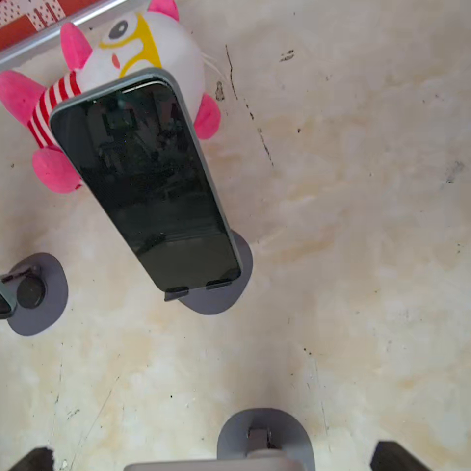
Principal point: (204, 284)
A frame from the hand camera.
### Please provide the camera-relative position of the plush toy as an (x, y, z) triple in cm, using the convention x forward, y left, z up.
(27.9, 5.7, 19.3)

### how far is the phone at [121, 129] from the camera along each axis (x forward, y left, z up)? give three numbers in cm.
(16.9, 4.8, 7.4)

